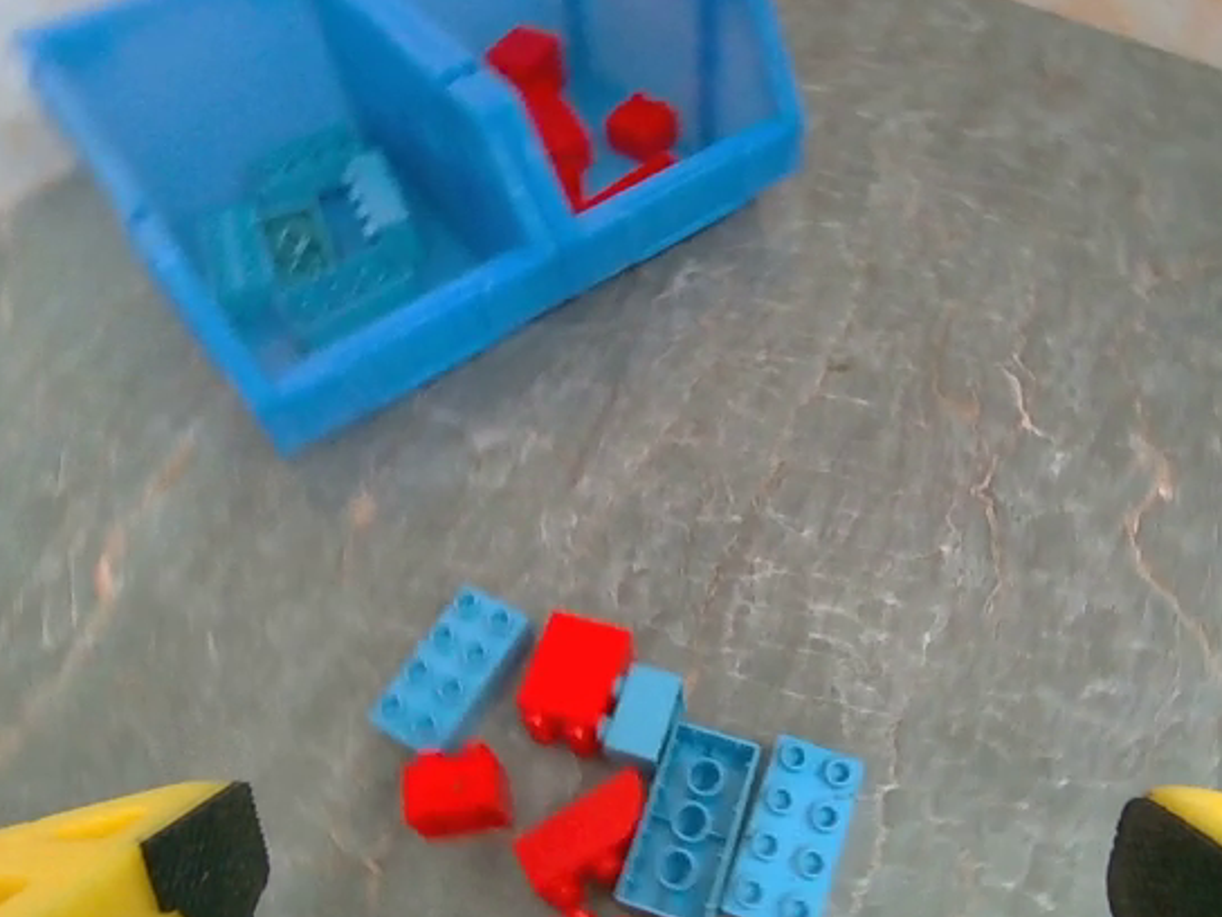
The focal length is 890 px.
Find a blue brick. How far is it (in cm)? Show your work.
Pixel: (785, 866)
Edge pixels: (748, 826), (838, 852)
Size in pixels = sqrt((838 - 748)**2 + (852 - 826)**2) = 94 px
True size ~ 3.1 cm
Depth = focal length * true size / size in pixels = 890 * 3.1 / 94 = 29.4 cm
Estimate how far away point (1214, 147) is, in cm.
51.9
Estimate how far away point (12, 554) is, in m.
0.393
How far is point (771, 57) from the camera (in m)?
0.439
